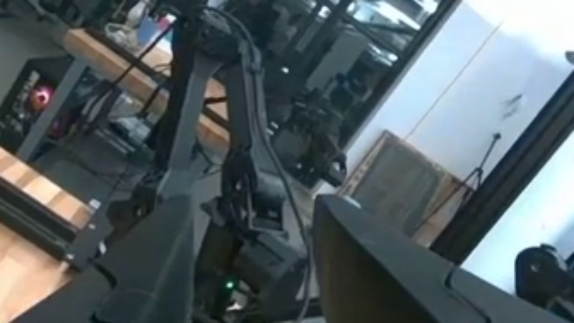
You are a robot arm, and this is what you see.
How far away does the point at column 508, row 69 sit from the point where this was shot?
4.44 metres
So how far away from us is the point at column 41, row 277 in this picture?
0.69 metres
how far away is the point at column 28, row 146 from the camera in this shot
2.06 metres
What's the camera's distance to the point at column 84, row 129?
2.81 metres
How far from the camera would you say the point at column 152, row 74 is?
1.96 metres
